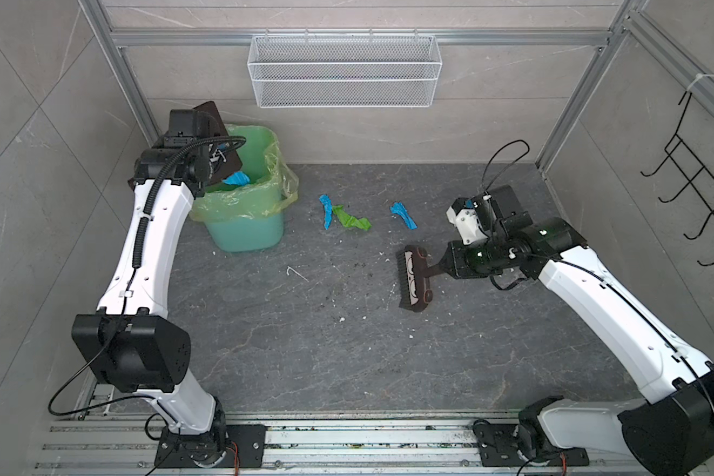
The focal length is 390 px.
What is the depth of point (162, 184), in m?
0.515
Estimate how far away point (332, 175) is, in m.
1.212
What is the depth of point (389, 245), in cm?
105.2
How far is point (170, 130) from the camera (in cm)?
59.5
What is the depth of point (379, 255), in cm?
103.0
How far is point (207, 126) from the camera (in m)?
0.642
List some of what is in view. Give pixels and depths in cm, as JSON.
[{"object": "white wire mesh basket", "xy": [284, 72], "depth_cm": 91.3}, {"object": "lime green paper scrap", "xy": [360, 222], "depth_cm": 106.9}, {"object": "blue paper scrap", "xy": [398, 208], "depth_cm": 110.7}]
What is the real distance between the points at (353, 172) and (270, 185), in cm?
43.3
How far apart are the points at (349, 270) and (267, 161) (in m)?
0.348
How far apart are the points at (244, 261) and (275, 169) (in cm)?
29.8
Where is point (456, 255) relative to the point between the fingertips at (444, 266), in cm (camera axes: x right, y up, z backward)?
-0.6, 3.5, 10.3
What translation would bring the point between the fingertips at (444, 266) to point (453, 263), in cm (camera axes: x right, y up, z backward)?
-1.2, 2.2, 10.7
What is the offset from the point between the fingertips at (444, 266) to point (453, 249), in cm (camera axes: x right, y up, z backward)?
-1.1, 4.7, 10.1
